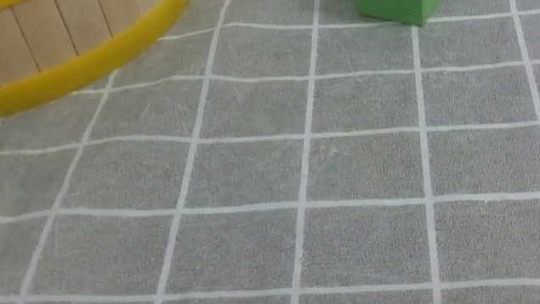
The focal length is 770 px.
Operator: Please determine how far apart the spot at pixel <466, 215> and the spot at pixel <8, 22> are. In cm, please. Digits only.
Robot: 21.0
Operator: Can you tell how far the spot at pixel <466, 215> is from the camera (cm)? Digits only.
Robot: 28.2
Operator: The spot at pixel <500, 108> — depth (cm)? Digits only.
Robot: 32.0
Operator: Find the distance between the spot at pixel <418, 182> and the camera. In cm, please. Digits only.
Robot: 29.8
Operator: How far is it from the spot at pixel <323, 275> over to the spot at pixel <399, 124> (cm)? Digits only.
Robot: 8.3
